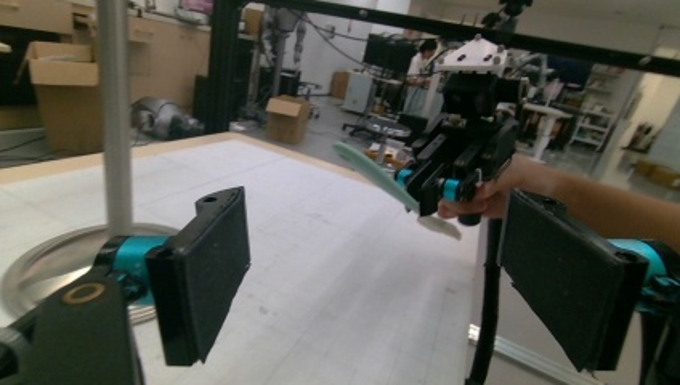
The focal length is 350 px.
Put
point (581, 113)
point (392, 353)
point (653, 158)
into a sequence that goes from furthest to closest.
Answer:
point (581, 113)
point (653, 158)
point (392, 353)

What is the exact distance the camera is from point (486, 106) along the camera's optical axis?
11.21 inches

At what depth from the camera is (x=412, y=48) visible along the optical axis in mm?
3438

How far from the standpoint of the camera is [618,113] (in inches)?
165.33

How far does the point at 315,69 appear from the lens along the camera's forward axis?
427.3 centimetres

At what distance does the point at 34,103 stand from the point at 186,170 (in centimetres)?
217.6

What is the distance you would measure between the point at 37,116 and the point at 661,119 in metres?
5.771

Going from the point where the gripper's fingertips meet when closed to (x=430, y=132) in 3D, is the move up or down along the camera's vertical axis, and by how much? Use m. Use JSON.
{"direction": "up", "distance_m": 0.061}

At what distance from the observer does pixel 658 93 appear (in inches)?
155.65

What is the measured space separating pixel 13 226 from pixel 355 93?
3975 mm

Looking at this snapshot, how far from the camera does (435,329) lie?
0.308 m

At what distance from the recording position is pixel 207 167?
55.0 centimetres

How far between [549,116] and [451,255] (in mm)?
4389

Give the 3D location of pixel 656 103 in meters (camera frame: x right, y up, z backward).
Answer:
(3.624, 1.015, -3.957)

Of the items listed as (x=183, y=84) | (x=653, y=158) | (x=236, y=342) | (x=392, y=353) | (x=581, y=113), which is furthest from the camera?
(x=581, y=113)

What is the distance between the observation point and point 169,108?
2.367 metres

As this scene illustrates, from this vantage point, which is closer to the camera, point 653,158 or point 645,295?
point 645,295

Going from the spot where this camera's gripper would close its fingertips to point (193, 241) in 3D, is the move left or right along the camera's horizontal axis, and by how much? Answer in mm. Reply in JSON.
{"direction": "left", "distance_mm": 39}

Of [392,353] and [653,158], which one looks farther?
[653,158]

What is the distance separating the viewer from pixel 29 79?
1936mm

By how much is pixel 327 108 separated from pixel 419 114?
4.216ft

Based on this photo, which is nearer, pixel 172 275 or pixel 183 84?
pixel 172 275

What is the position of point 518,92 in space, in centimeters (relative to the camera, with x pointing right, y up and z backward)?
(14.3, 8.0, -27.6)

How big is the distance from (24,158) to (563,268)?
2.351 meters

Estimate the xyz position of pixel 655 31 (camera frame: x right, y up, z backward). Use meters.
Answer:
(3.830, 1.957, -4.216)

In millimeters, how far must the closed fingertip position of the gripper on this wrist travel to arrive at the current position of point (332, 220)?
354

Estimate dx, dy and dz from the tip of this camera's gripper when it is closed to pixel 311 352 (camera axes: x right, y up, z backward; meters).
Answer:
(-0.031, -0.112, -0.145)
